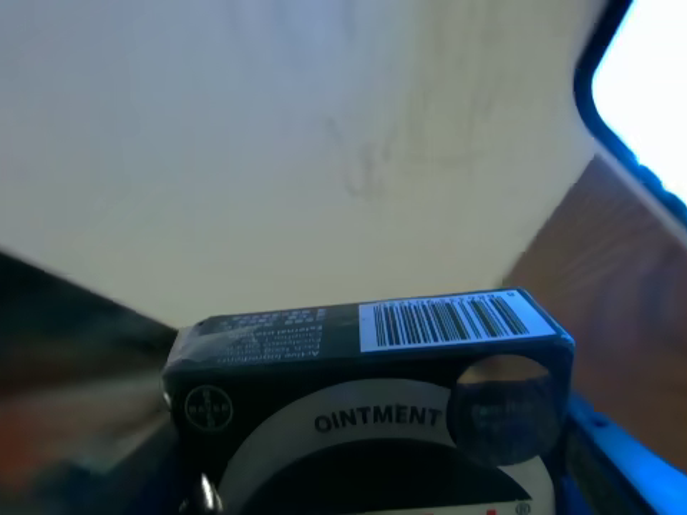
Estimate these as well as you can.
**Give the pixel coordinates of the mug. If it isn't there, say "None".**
None

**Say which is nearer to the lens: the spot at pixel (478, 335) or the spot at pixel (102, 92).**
spot at pixel (478, 335)

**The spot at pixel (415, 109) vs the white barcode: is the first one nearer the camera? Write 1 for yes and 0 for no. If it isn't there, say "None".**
0

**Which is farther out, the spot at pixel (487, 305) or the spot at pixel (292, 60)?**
spot at pixel (292, 60)

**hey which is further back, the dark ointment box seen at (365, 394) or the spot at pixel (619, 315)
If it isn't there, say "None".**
spot at pixel (619, 315)

